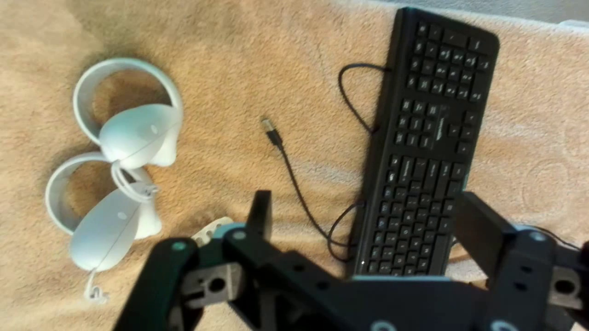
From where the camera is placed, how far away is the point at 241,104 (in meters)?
0.357

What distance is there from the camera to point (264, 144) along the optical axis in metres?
0.372

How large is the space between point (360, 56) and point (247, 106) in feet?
0.447

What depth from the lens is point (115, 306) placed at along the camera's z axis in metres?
0.385

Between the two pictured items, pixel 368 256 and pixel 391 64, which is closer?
pixel 391 64

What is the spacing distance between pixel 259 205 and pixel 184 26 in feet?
0.845

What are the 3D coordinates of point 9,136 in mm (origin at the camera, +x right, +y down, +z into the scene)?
(-270, -29, 318)

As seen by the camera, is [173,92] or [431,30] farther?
[431,30]

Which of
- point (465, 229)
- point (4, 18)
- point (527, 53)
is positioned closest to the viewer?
point (465, 229)

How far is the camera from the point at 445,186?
41.3 cm

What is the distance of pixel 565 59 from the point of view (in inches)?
17.12

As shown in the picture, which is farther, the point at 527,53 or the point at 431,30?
the point at 527,53

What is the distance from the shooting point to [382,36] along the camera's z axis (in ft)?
1.220

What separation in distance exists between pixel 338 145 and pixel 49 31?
301 mm

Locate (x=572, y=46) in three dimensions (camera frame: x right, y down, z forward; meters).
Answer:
(0.352, -0.154, 0.432)

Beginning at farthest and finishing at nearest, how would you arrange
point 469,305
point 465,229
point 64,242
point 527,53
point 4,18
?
point 527,53 > point 64,242 > point 4,18 > point 465,229 > point 469,305

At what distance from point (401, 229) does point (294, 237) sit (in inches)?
5.08

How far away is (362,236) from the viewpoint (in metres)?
0.402

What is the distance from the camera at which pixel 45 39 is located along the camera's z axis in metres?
0.304

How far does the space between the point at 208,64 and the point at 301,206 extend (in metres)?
0.189

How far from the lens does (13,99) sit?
1.020 feet

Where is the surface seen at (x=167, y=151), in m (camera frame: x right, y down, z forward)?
(-0.116, -0.014, 0.302)

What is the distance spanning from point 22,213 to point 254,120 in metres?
0.249
